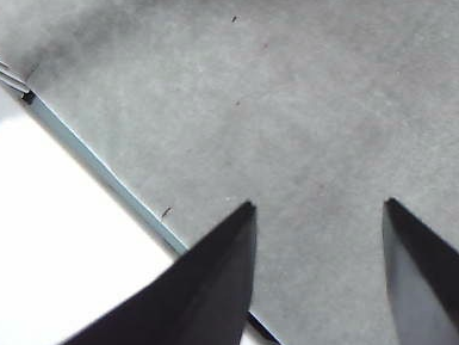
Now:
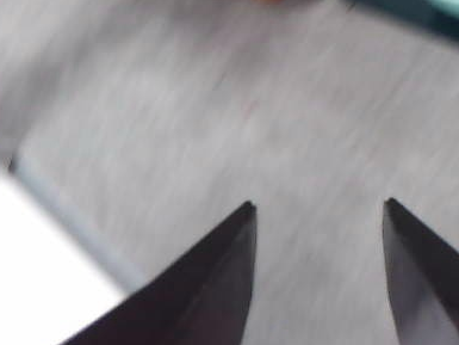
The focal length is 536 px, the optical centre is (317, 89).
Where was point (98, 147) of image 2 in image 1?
[110, 80]
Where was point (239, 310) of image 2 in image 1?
on the gripper
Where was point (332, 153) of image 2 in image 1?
[347, 92]
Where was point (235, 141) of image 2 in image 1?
[249, 78]
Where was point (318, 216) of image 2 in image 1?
[331, 154]
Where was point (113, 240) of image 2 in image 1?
[125, 171]
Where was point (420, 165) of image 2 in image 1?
[437, 106]
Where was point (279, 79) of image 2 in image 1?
[296, 17]
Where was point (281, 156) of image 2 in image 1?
[296, 94]
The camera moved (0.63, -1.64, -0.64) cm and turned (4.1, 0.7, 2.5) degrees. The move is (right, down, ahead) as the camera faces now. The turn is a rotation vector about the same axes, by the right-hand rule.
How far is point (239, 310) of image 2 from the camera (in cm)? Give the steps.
Match in image 1: it moves with the camera, so can't triangulate
Estimated depth ≈ 10.4 cm
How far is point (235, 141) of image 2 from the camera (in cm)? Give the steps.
Match in image 1: (249, 78)
Lens distortion: small
Corrected for the turn = (249, 78) rotated by (-4.1, -0.7, -2.5) degrees = (243, 120)
Disparity in y = 120 - 141 = -21 px
Pixels from centre = 120 - 89 = 31 px
Depth = (focal length × move down - pixels from centre × move ahead) / disparity = (536 × (-1.64) - 31 × (-0.64)) / (-21) = (-879.04 - (-19.84)) / (-21) = -859.2 / (-21) = 40.9 cm
